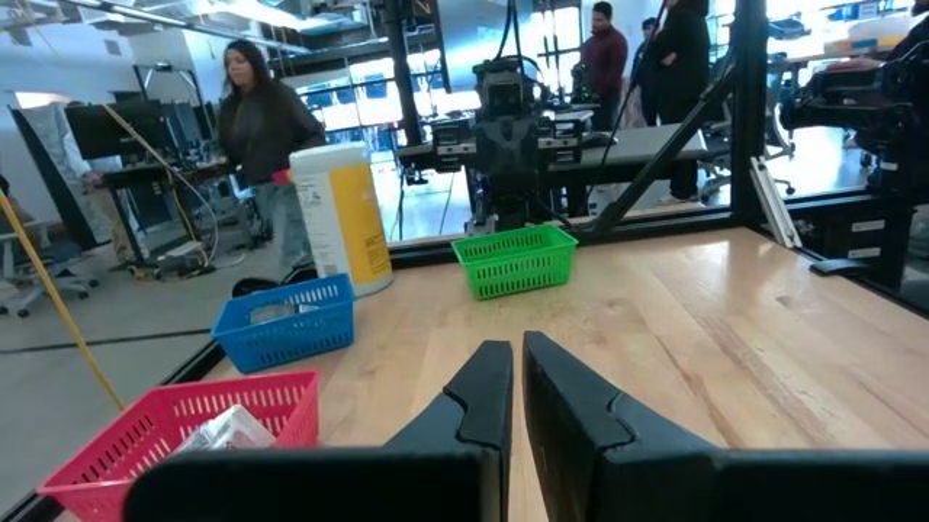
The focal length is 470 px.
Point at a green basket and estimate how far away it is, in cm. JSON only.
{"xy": [514, 261], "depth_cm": 59.5}
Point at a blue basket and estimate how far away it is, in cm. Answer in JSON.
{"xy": [285, 340], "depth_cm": 51.0}
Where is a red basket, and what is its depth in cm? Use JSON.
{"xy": [89, 486], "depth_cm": 28.9}
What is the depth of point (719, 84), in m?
0.670
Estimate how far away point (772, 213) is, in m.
0.646
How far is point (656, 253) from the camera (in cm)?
67.2
